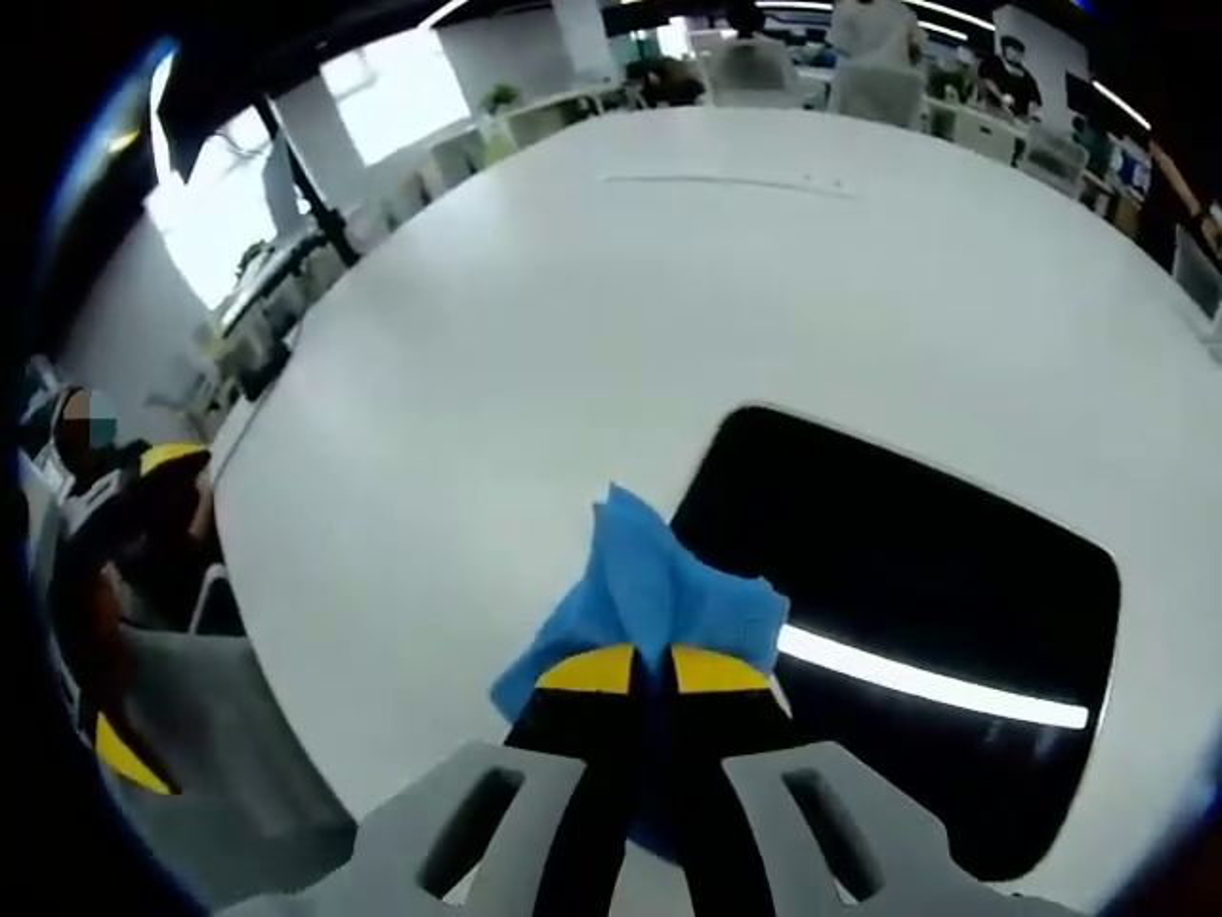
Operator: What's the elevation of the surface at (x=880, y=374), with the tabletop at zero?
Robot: 0.000 m
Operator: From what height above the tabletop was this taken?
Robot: 0.147 m
